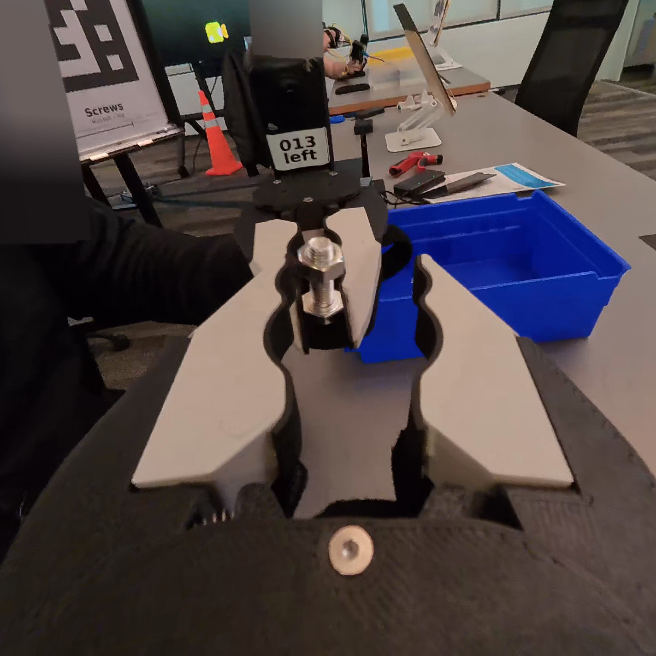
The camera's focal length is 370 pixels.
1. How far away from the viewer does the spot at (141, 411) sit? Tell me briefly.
About 7.8 cm.
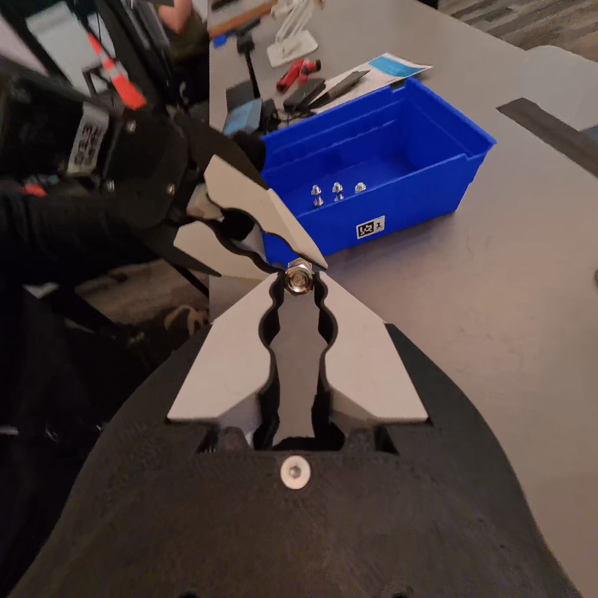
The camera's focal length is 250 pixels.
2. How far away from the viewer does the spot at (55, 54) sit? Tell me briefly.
About 283.3 cm.
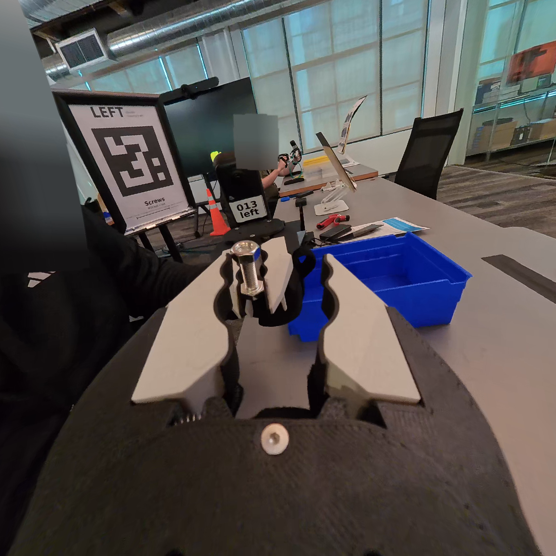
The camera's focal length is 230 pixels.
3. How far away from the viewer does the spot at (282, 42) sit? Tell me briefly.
About 389.6 cm.
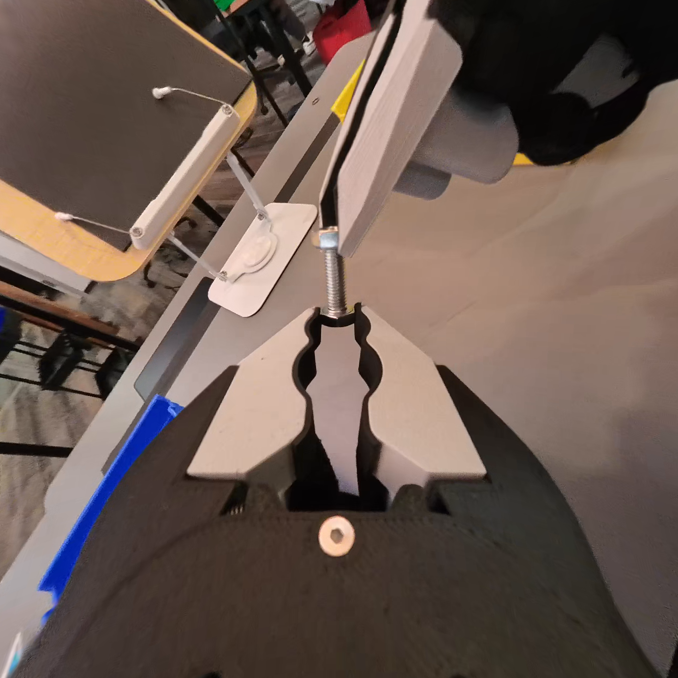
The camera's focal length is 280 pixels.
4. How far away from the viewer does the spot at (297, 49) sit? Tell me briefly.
About 284.5 cm.
